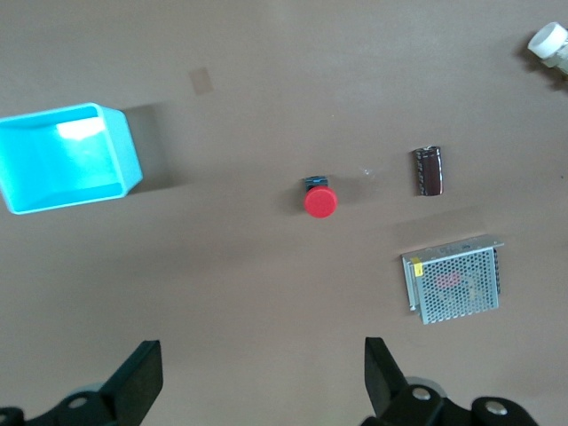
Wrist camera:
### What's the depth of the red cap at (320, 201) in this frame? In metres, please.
Roughly 0.404 m from the viewpoint.

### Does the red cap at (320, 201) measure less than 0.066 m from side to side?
yes

